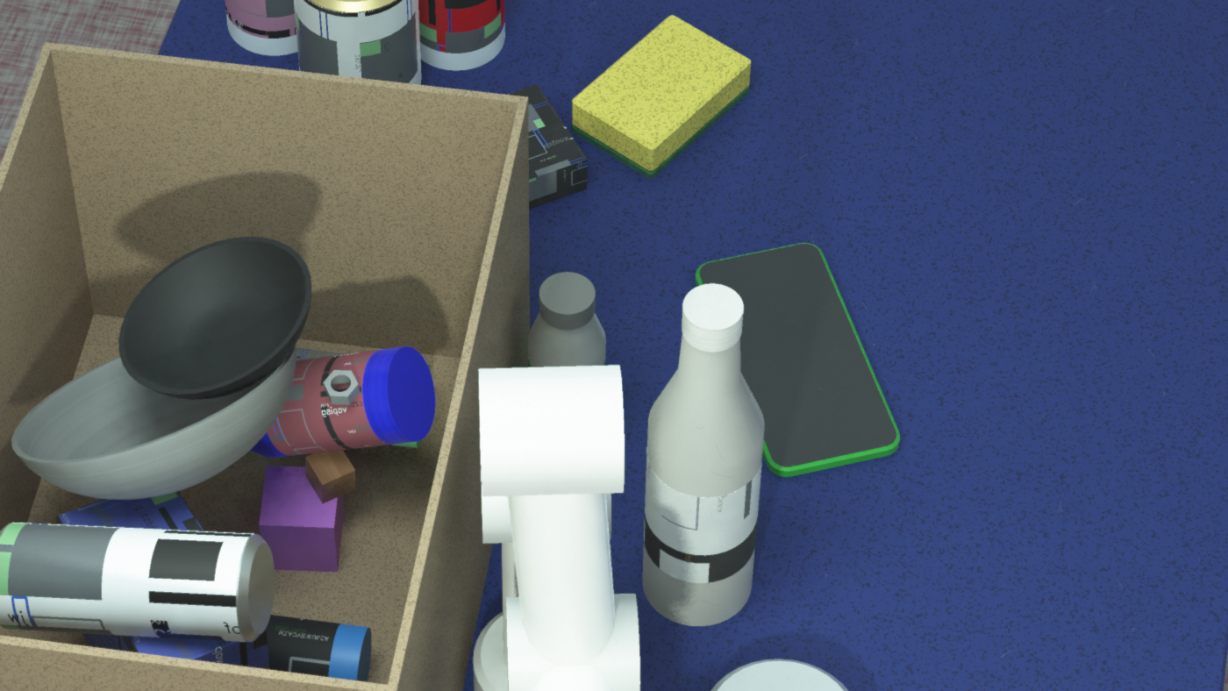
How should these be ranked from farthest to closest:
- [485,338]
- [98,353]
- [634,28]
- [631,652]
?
1. [634,28]
2. [98,353]
3. [485,338]
4. [631,652]

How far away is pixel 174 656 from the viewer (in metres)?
1.637

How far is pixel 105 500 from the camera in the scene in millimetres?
1710

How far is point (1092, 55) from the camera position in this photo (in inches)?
82.10

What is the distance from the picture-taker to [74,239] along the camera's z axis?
186.6cm

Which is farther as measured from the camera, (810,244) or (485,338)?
(810,244)

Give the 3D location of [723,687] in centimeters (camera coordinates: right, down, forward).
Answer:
(5.7, 17.8, 173.5)

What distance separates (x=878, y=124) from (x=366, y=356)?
434mm

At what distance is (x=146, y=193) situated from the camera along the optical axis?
1845 millimetres

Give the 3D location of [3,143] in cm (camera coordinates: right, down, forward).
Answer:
(-52.9, -17.5, 288.9)

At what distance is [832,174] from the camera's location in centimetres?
201.7

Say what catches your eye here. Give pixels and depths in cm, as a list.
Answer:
- sponge (660, 96): 201.7 cm
- nut (338, 380): 174.4 cm

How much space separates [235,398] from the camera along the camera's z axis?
5.771ft

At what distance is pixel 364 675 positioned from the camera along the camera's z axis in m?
1.758

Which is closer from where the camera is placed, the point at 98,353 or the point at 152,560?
the point at 152,560

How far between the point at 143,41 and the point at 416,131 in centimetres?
124.6

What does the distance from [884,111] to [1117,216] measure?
159 millimetres

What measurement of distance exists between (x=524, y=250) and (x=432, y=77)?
276mm
